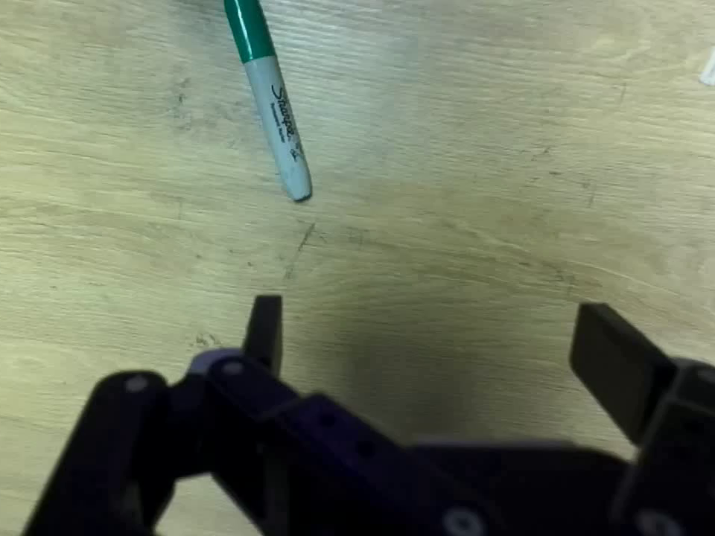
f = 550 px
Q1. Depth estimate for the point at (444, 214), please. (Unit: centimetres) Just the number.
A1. 36

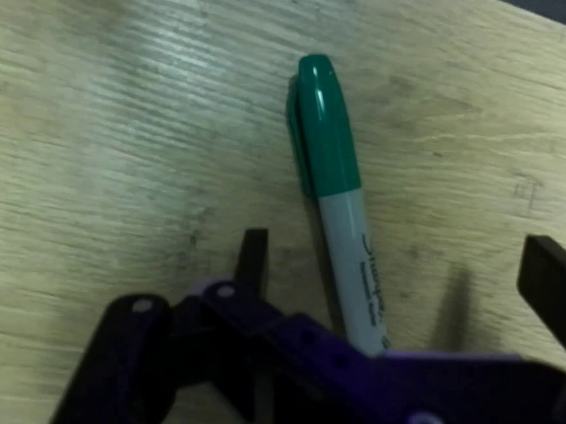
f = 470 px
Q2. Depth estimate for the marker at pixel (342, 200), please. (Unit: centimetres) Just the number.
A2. 17

